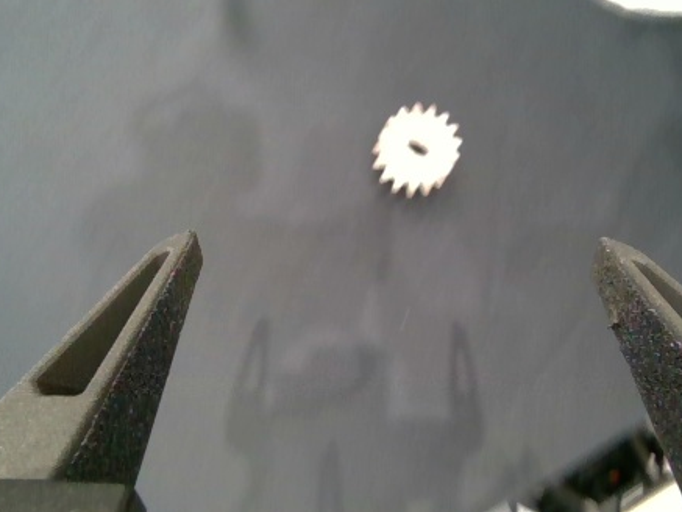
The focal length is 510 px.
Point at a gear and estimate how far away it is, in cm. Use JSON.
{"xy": [419, 142], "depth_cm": 27.0}
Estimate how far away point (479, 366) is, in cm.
27.7
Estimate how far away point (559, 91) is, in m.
0.304
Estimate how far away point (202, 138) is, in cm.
28.2
